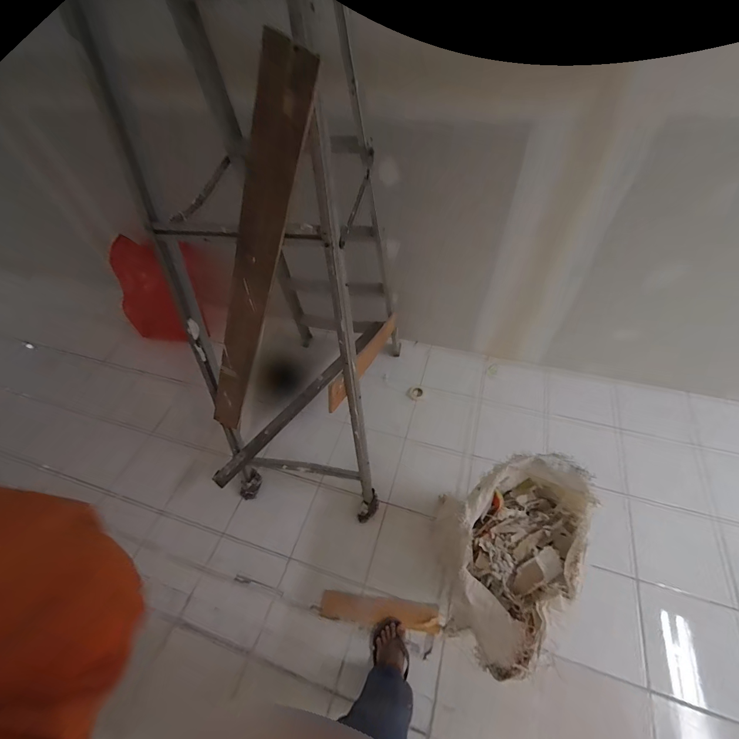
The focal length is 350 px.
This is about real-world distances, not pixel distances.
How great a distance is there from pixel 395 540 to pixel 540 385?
1.091 metres

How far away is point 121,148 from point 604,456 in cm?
190.2

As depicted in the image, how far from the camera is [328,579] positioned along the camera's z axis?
1317 millimetres

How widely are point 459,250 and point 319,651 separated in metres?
1.730

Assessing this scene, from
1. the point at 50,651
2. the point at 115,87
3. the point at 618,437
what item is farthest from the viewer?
the point at 618,437

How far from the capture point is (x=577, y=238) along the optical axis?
1349mm

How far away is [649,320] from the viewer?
1.555m

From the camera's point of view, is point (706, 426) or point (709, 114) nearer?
point (709, 114)

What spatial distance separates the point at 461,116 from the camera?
136.4cm

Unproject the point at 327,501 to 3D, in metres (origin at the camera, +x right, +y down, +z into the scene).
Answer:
(-0.180, 0.566, 1.485)

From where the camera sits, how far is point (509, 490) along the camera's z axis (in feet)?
3.116

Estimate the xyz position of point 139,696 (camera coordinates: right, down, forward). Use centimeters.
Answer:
(-58.3, 82.9, 88.2)

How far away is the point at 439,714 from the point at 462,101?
210.8 cm

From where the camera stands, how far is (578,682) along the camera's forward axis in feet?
3.683

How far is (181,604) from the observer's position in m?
1.339

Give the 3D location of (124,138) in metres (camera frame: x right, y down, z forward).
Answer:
(-0.448, -0.422, 0.635)

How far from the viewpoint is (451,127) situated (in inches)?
54.51

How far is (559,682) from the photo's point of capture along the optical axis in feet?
3.676

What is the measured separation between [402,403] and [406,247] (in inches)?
30.30

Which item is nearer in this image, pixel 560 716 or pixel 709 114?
pixel 560 716

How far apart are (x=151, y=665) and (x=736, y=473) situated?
2368 mm

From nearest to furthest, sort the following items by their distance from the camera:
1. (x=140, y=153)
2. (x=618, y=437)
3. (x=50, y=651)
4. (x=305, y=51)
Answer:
(x=50, y=651) → (x=305, y=51) → (x=140, y=153) → (x=618, y=437)

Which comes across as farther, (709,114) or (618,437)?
(618,437)
